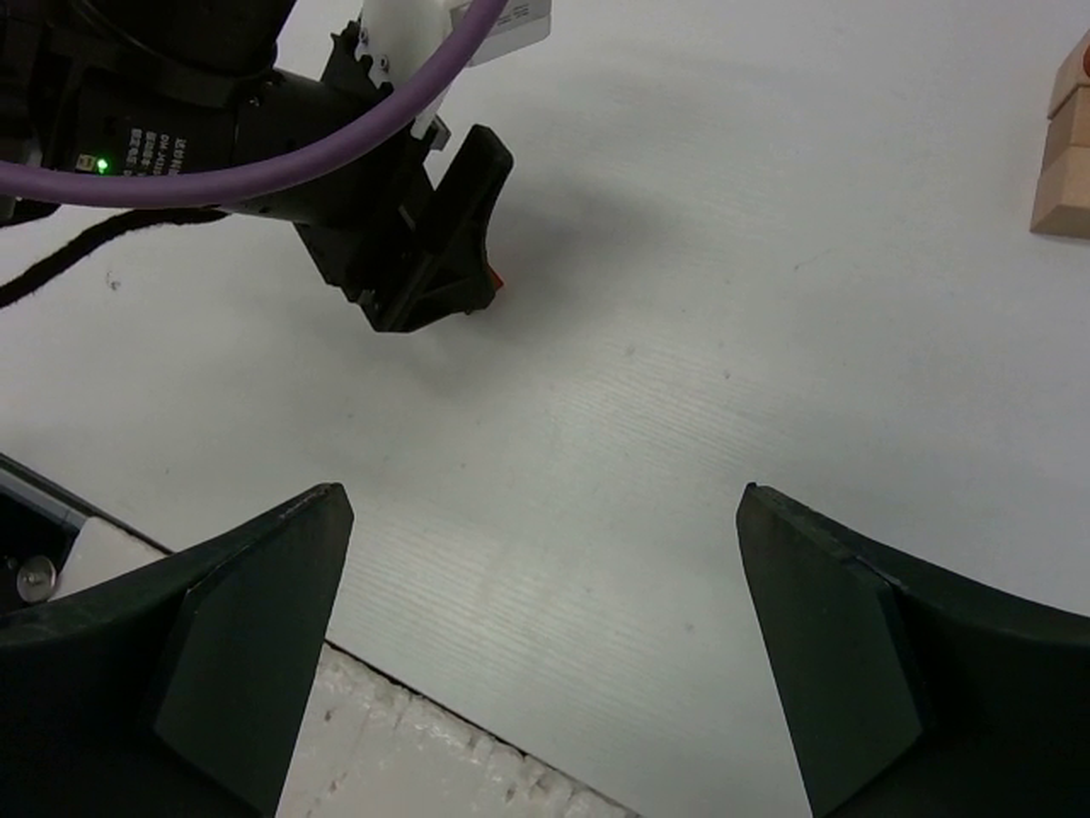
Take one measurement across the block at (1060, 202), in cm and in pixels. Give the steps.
Physical span ≈ 3.5 cm
Opposite edges: (1060, 157), (1060, 234)
Span in the image = 234 − 157 = 77 px
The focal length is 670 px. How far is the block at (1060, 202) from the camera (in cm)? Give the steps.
Depth = focal length × physical span / span in the image = 670 × 3.5 / 77 = 30.5 cm
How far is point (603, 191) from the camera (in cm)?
38.7
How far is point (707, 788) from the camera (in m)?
0.32
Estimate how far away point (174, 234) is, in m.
0.46
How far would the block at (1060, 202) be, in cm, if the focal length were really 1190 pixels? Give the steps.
Depth = focal length × physical span / span in the image = 1190 × 3.5 / 77 = 54.1 cm
